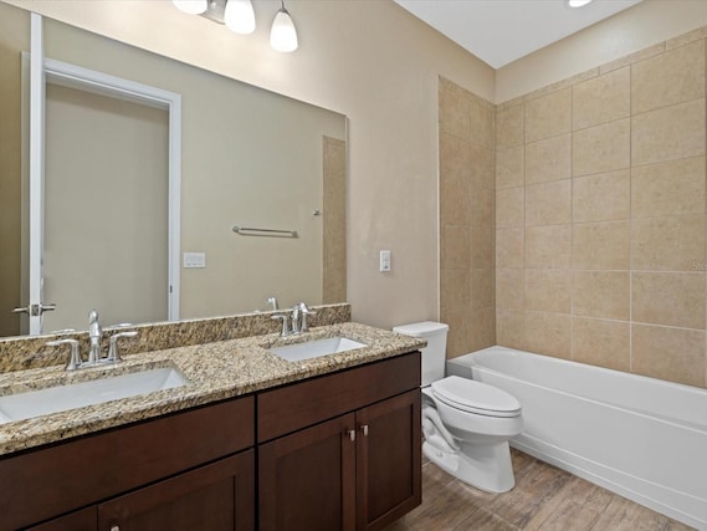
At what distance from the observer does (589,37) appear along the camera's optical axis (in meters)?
2.44

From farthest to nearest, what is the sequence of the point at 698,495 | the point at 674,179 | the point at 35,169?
the point at 674,179, the point at 698,495, the point at 35,169

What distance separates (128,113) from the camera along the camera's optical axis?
4.27ft

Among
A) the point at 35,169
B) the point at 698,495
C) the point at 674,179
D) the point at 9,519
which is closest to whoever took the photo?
the point at 9,519

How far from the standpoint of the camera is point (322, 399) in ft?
3.89

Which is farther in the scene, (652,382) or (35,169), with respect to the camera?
(652,382)

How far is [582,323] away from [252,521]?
2.41 meters

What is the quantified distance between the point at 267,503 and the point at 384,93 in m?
2.10

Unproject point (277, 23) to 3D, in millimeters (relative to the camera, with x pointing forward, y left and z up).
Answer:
(1610, 347, 1100)

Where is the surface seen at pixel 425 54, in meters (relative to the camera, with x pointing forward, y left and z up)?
(2.38, -0.47, 1.40)

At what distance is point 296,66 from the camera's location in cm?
175

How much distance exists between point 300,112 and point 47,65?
98 cm

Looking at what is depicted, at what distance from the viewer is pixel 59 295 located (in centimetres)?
116

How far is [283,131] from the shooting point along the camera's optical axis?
68.2 inches

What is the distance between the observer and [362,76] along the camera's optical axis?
6.70 feet

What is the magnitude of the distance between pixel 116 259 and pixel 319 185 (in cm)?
99

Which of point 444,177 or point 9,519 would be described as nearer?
point 9,519

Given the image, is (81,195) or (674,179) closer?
(81,195)

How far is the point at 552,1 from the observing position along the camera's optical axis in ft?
7.10

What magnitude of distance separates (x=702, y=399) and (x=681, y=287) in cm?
60

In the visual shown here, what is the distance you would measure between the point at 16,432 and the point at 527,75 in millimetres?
3396

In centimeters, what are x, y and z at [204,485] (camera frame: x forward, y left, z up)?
(92, 39, -58)

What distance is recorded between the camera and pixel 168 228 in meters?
1.39
